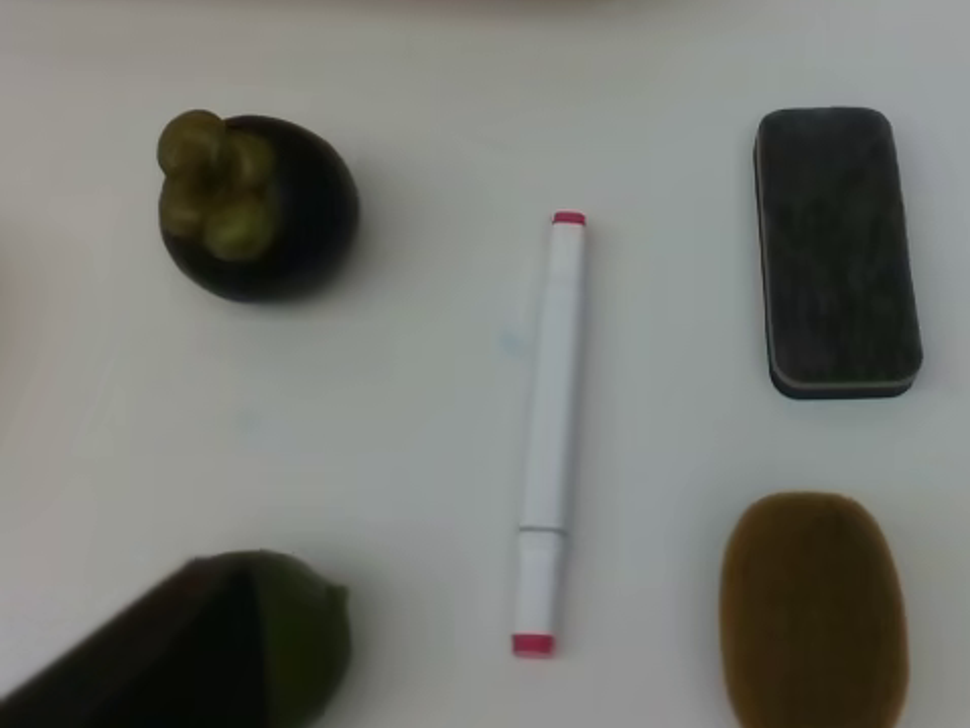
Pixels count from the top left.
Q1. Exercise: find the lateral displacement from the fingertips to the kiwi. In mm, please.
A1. Right 41 mm

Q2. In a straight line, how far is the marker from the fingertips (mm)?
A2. 284 mm

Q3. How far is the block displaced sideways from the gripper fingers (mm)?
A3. Right 60 mm

